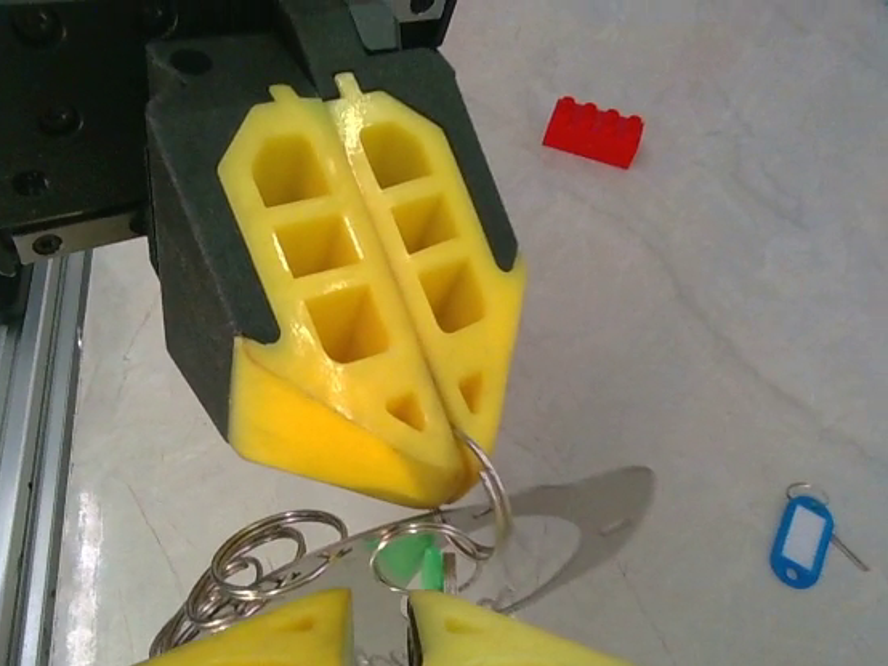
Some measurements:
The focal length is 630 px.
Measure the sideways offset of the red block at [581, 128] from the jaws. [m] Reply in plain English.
0.142 m right to line up with the red block at [581, 128].

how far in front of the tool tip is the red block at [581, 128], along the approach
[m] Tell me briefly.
0.405 m forward.

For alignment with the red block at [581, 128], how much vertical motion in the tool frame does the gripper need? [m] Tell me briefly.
Around 0.041 m up, I think.

